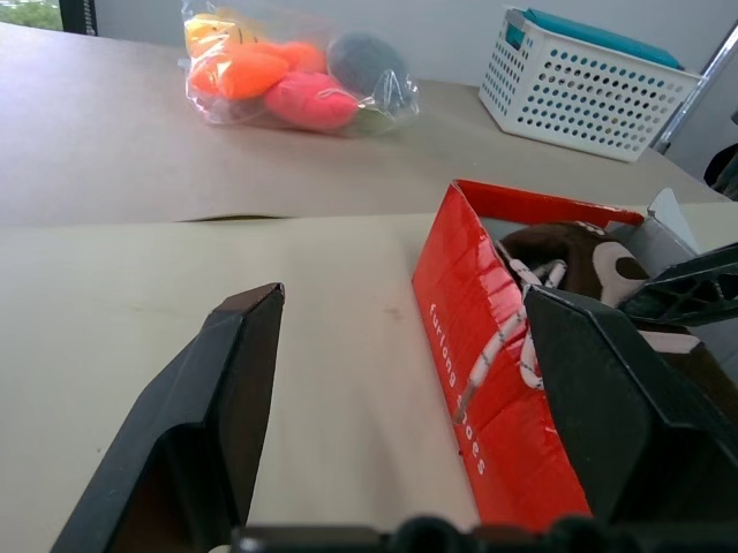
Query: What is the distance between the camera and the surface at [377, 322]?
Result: 28 cm
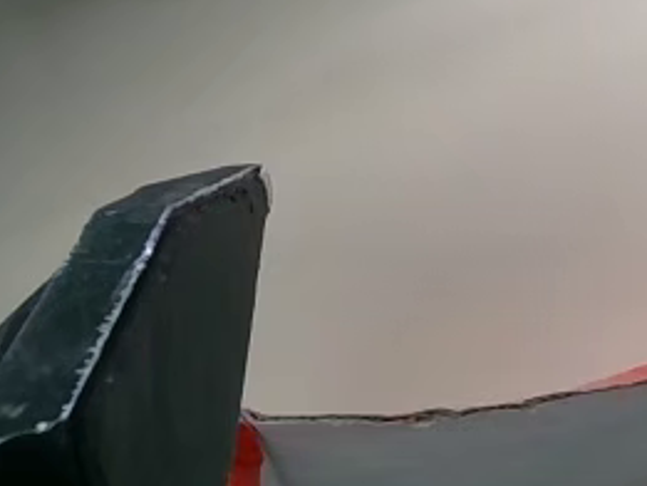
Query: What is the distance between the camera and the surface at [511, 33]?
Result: 33 cm
